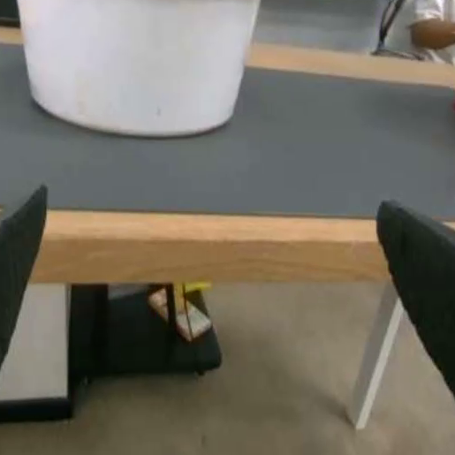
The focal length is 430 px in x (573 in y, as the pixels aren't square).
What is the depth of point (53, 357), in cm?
107.9
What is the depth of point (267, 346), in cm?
143.3
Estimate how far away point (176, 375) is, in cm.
129.2
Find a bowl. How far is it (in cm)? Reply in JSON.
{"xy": [134, 41], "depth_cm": 31.1}
